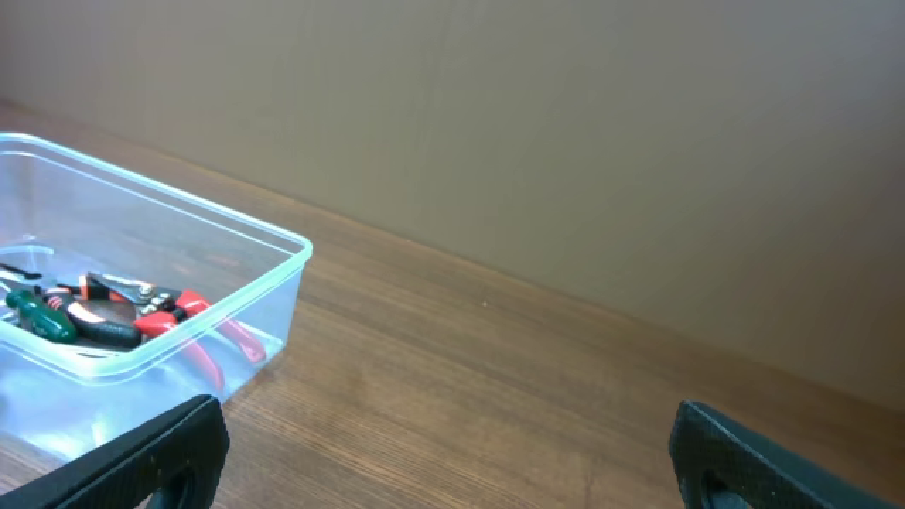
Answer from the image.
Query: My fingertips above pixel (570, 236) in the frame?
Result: no
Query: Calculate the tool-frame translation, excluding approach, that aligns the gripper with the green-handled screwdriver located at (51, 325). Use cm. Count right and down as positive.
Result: [-28.1, 10.9]
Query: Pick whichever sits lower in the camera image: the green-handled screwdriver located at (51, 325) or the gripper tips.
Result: the gripper tips
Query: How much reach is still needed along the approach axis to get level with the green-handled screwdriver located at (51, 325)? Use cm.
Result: 19.6
